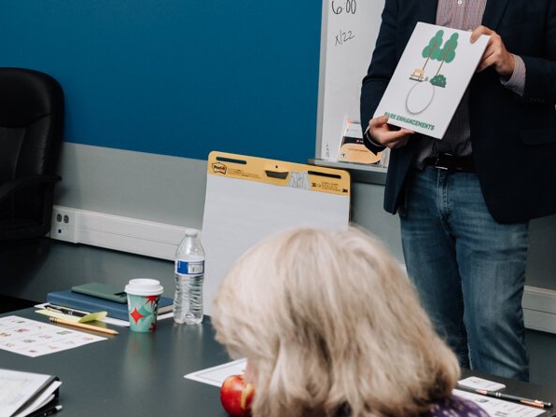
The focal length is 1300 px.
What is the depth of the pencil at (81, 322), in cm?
289.8
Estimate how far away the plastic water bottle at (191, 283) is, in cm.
296.7
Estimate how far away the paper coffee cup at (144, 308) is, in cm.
288.7
